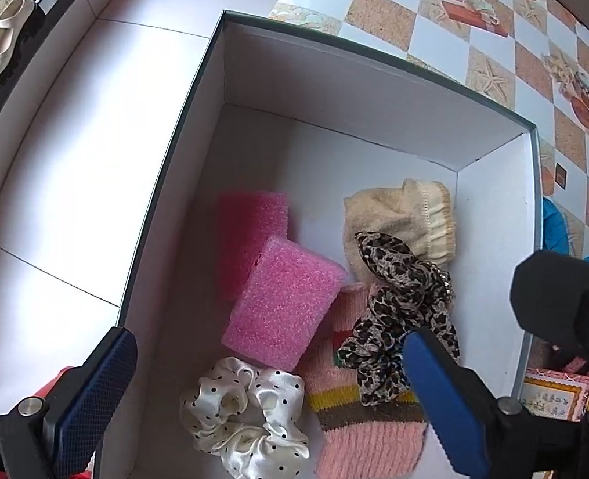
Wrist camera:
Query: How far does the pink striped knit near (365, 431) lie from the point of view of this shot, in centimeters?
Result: Close to 20.6 cm.
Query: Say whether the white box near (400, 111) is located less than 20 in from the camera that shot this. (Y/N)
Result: Y
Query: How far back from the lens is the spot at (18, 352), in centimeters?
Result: Roughly 66.5 cm.
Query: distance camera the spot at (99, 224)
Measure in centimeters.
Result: Around 74.9 cm.
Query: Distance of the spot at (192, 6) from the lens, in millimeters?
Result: Depth: 875 mm.
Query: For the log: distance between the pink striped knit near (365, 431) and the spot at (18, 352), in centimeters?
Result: 88.2 cm
